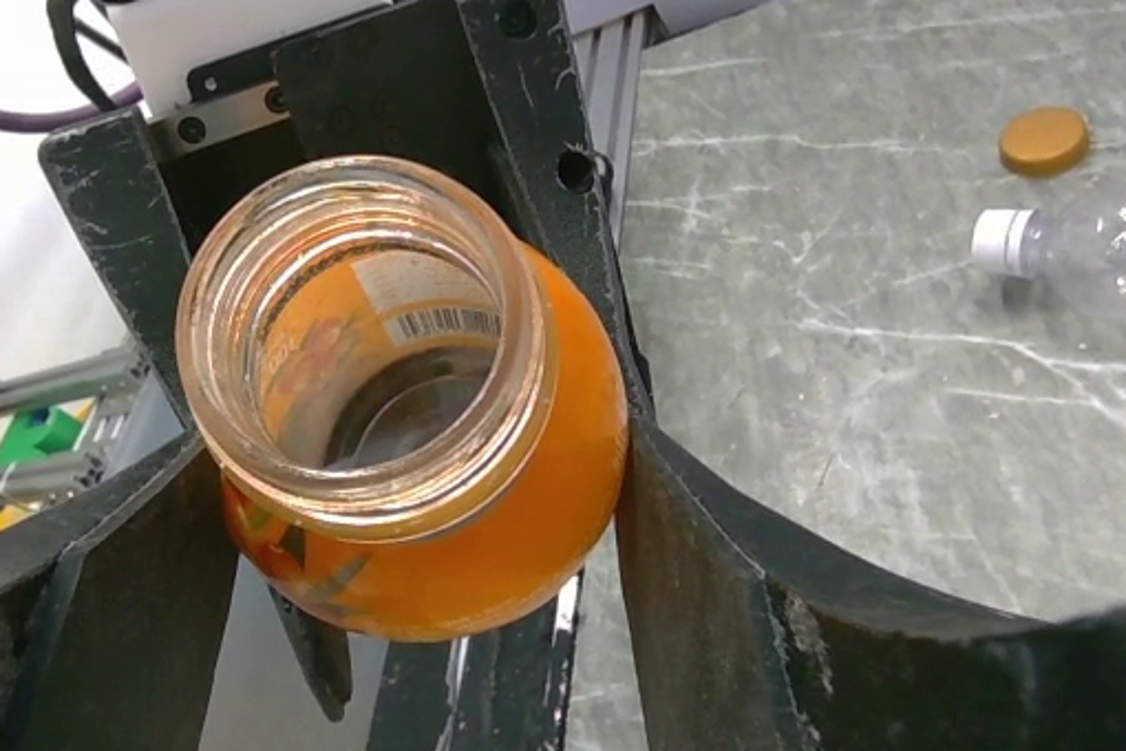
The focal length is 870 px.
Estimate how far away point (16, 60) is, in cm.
240.0
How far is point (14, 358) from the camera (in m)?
2.26
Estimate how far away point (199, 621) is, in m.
0.12
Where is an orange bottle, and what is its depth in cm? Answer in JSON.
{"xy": [407, 394], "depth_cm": 11.4}
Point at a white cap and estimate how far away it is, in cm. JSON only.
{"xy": [1001, 228], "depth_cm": 40.1}
